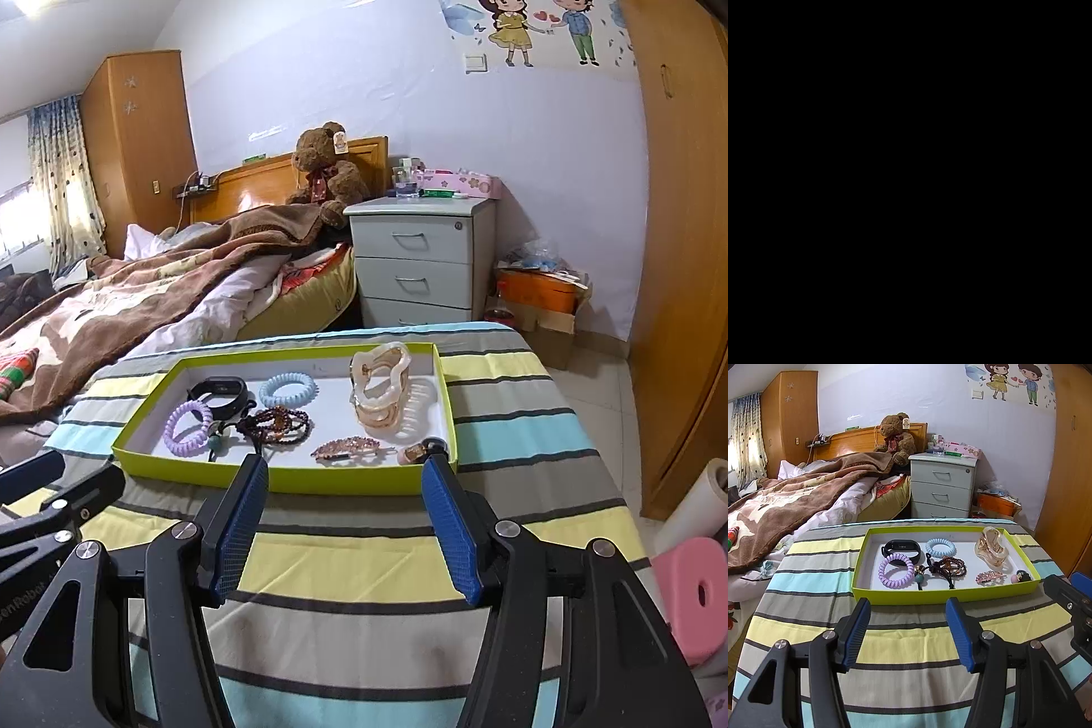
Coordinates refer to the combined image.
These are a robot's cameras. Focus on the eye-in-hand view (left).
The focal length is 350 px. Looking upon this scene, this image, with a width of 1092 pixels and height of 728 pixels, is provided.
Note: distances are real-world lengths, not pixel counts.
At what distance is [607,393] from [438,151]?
1.112m

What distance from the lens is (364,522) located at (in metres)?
0.204

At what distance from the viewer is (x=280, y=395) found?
12.88 inches

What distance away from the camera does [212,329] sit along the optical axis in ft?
2.270

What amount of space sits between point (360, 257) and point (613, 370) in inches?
41.22

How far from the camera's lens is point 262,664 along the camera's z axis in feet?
0.406

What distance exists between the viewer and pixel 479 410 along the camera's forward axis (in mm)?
283

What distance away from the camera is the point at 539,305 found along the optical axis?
1.058m

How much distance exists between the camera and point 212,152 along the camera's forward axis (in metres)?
1.761

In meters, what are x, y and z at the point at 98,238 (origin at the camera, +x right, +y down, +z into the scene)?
(-2.024, -1.001, 1.952)

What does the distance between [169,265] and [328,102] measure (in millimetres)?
1045

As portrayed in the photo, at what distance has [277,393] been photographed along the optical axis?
1.074 ft

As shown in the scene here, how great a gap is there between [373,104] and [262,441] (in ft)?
4.980

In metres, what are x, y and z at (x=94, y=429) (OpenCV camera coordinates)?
(-0.307, 0.073, 0.301)

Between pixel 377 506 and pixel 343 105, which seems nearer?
pixel 377 506

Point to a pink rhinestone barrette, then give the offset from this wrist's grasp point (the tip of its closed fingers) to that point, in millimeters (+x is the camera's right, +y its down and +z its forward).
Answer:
(345, 449), offset (-6, 22, 124)

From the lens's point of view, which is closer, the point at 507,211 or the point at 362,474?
the point at 362,474

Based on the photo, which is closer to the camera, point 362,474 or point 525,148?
point 362,474
